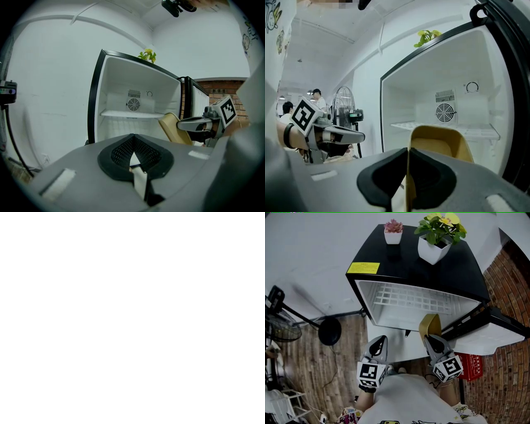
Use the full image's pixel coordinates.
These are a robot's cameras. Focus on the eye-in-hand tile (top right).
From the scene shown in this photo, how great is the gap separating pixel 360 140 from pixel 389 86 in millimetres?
258

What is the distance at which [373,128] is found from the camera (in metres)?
1.167

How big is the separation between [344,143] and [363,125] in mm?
1349

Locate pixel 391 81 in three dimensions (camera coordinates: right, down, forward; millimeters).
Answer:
(-26, -102, 335)

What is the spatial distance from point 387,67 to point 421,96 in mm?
871

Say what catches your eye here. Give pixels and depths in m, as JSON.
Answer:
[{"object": "tan container", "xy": [442, 143], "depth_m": 0.127}]

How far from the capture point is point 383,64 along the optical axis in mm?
1145

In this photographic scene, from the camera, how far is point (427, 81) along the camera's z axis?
0.318 meters

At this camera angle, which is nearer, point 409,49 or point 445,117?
point 445,117

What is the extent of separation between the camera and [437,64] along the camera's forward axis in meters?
0.196

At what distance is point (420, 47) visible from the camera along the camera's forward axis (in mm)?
168

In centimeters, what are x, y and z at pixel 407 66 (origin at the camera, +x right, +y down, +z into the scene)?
(2.9, -11.7, 21.9)

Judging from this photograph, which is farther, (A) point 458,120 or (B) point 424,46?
(A) point 458,120

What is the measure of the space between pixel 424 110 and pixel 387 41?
1.275m

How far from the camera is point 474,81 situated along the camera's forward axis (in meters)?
0.204

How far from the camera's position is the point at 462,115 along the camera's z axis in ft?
0.791

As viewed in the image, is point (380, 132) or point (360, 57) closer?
point (380, 132)

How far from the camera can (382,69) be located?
3.767 feet
